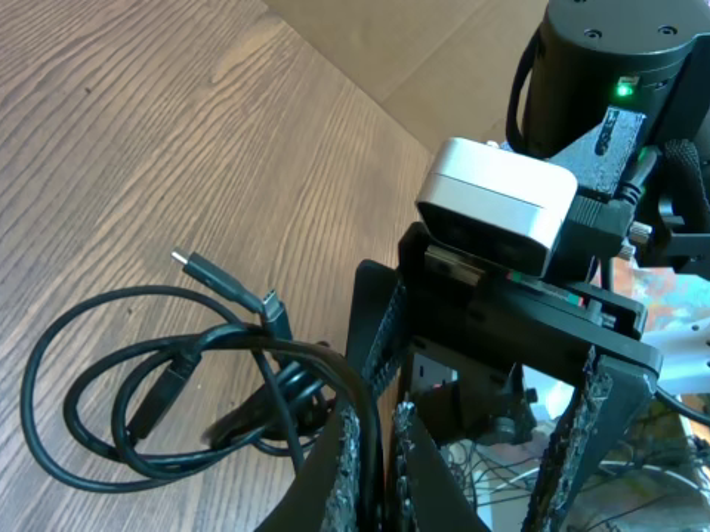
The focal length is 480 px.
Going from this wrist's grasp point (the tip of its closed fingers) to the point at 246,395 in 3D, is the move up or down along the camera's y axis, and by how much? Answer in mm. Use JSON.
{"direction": "down", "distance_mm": 87}

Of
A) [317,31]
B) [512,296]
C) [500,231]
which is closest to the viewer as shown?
[500,231]

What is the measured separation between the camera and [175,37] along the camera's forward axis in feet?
2.000

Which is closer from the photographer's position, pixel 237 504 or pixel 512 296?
pixel 512 296

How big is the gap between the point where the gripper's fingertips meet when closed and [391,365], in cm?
11.8

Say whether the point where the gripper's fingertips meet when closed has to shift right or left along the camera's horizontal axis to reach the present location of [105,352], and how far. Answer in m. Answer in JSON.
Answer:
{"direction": "left", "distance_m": 0.202}

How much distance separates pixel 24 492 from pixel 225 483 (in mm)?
139

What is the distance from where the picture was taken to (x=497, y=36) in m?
0.749

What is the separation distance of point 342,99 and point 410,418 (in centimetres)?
77.7

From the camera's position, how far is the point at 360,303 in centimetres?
19.5

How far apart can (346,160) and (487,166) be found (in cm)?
60.8

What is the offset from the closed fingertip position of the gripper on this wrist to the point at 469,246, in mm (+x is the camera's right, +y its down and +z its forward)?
(34, -41, 68)

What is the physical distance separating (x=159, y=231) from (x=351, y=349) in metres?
0.346

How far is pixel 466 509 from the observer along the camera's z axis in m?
0.059

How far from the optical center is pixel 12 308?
366 millimetres

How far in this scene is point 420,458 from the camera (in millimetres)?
72

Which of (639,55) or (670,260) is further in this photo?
(670,260)

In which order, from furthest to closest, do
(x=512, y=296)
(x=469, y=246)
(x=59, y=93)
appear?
(x=59, y=93) > (x=512, y=296) > (x=469, y=246)

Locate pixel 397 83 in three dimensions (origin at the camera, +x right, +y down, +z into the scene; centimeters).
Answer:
(7.4, -31.9, 83.7)

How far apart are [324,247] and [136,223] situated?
0.742 feet

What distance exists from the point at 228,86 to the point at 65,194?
27.8cm

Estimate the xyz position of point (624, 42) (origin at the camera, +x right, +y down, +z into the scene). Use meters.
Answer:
(0.100, -0.083, 0.170)

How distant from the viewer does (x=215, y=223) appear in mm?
520

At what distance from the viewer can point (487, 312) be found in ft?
0.615

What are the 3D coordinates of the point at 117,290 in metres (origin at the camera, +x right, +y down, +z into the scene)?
(-0.200, 0.021, 0.418)

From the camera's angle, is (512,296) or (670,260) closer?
(512,296)

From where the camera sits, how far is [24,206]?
404 millimetres
